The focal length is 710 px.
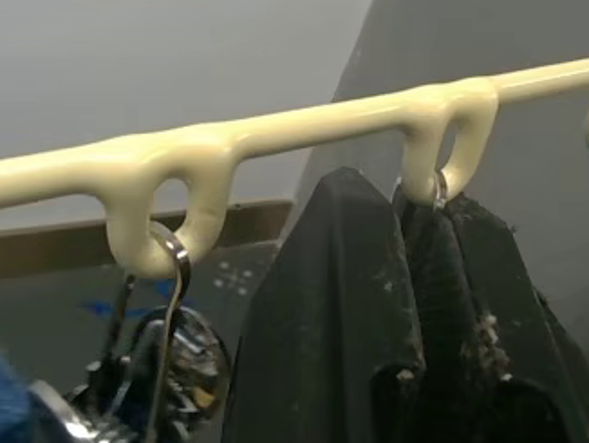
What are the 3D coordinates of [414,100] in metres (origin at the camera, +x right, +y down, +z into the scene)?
(0.015, -0.016, 0.090)

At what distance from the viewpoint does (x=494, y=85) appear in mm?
95

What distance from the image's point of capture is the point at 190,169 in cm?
8.4

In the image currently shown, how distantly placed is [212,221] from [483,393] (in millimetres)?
39

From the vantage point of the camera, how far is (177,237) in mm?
90

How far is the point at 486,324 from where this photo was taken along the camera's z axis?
0.229 feet

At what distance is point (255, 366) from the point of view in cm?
7.0

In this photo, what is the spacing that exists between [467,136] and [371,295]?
0.034 m

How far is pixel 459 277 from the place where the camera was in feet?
0.248

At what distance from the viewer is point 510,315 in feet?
0.233

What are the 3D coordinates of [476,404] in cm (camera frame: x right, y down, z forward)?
(1.7, 1.7, 6.6)

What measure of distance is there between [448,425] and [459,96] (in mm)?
43

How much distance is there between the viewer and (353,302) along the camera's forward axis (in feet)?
0.224

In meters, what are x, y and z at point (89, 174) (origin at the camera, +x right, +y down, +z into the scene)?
(-0.022, -0.005, 0.079)

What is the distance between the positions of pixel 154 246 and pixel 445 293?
0.114ft

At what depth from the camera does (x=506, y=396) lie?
0.065m
